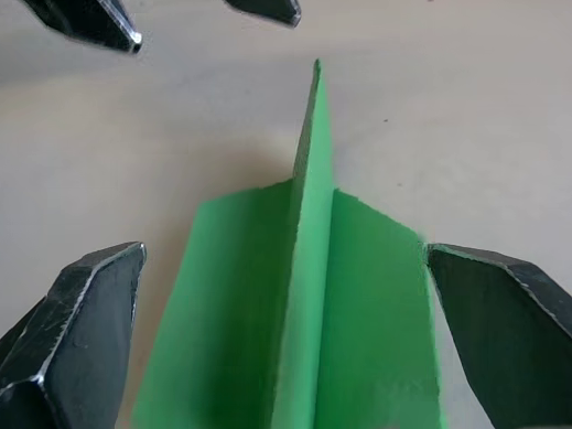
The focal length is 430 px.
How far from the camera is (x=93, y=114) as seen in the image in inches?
8.64

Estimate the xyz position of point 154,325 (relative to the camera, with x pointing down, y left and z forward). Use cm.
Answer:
(3.8, 4.5, 14.7)

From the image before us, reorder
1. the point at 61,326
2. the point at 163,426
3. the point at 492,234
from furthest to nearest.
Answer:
the point at 492,234
the point at 163,426
the point at 61,326

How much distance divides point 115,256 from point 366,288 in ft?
0.28

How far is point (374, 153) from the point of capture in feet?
0.64

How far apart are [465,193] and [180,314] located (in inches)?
4.85

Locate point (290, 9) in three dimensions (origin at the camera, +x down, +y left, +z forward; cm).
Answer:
(-8.0, -0.2, 16.6)

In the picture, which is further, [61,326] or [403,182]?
[403,182]

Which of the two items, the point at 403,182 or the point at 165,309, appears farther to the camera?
the point at 403,182

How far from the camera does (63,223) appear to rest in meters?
0.17

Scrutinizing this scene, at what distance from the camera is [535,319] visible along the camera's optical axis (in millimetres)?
70

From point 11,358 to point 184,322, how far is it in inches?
3.20

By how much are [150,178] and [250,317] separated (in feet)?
0.29

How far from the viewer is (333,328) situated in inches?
5.44

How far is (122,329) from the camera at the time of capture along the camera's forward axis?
0.277ft

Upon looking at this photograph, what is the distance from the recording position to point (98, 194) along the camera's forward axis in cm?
18.4

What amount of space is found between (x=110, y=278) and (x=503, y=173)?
0.17 m

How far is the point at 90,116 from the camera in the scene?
21.8 centimetres

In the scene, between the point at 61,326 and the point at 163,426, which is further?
the point at 163,426

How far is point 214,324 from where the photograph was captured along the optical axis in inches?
5.37

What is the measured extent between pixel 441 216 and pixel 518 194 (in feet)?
0.12

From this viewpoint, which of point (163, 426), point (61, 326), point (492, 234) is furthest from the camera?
point (492, 234)

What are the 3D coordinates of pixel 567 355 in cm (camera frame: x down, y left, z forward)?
(2.0, -4.1, 6.5)
